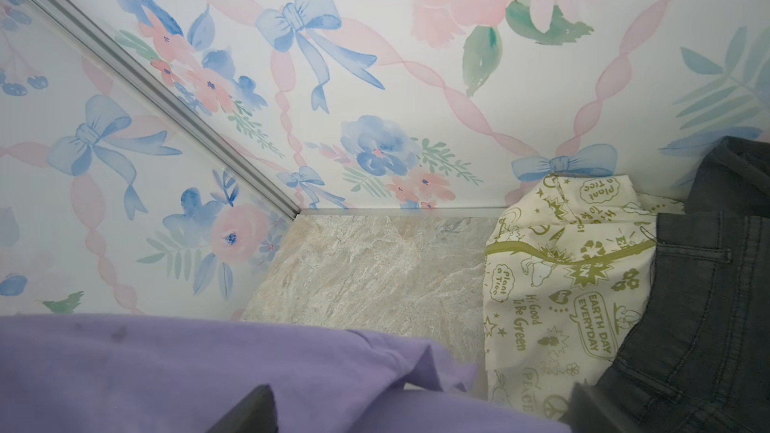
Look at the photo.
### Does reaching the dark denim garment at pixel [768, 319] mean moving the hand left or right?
right

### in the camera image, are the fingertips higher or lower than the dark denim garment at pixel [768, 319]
lower

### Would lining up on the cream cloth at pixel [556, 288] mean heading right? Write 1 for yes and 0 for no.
1

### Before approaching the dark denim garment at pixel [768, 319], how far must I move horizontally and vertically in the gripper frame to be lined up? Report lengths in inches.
right: 11.6 inches and down: 4.2 inches

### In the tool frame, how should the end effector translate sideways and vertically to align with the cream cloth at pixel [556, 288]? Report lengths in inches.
right: 6.5 inches and down: 6.5 inches

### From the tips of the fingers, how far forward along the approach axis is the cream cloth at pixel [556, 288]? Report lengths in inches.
10.0 inches

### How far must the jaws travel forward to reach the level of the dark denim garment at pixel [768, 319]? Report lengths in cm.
14.4 centimetres

